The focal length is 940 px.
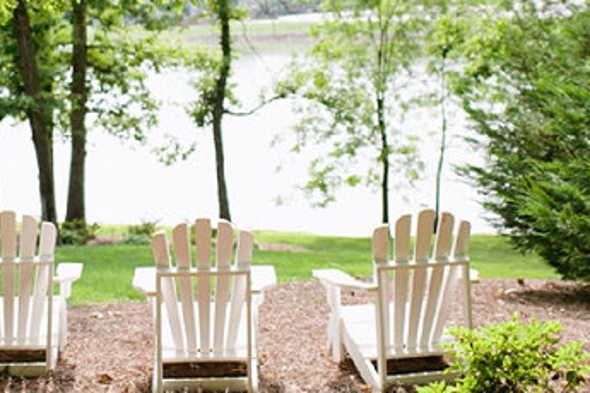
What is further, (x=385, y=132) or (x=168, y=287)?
(x=385, y=132)

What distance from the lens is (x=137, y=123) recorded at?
20.4 metres

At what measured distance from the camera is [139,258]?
12294mm

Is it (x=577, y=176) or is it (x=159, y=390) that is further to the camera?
(x=577, y=176)

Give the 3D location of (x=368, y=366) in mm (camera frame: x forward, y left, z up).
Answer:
(5730, -420, -991)

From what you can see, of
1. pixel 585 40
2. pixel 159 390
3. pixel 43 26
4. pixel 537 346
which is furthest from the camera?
pixel 43 26

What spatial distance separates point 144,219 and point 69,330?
37.2ft

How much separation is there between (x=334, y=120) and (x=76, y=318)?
13172mm

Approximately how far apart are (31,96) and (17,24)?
1431 mm

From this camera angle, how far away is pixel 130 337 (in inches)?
274

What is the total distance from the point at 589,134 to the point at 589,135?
2 centimetres

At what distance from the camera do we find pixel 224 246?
5.57 meters

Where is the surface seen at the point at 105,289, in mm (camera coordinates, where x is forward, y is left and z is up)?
(9111, 1849, -903)

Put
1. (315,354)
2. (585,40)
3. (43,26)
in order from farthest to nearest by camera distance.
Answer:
(43,26), (585,40), (315,354)

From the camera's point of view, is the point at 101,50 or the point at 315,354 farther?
the point at 101,50

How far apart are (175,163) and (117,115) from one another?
1.76 metres

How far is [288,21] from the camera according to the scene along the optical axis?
20.5 metres

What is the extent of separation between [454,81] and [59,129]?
8.46 metres

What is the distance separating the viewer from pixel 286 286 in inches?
367

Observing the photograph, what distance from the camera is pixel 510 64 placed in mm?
10606

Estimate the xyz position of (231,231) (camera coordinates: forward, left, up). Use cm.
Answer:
(558, 38, -20)

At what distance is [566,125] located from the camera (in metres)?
7.84

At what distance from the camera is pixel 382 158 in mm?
19672
